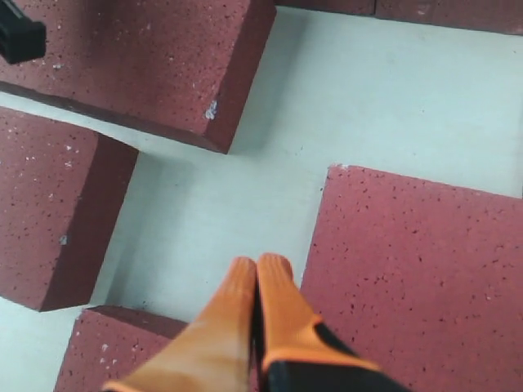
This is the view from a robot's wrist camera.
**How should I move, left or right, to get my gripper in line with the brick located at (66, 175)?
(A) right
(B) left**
B

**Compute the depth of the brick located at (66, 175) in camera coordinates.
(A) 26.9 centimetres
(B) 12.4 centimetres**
A

